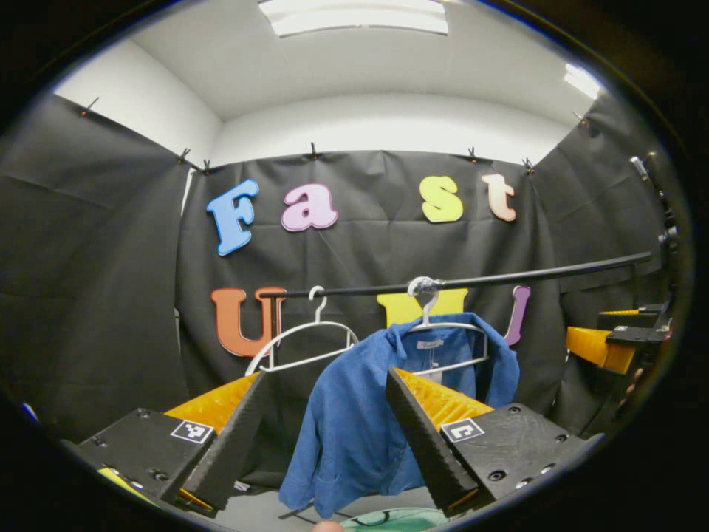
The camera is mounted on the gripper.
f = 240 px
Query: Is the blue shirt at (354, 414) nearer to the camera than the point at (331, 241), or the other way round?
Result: The blue shirt at (354, 414)
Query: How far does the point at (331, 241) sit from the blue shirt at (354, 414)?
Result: 64.5 cm
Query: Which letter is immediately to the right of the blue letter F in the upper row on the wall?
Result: The purple letter a
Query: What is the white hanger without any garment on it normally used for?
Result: It is normally used for hanging clothes so that they keep their shape and stay free of creases.
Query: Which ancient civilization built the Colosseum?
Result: The ancient Romans built the Colosseum.
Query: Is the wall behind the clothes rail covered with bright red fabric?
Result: No, the wall is covered with black fabric.
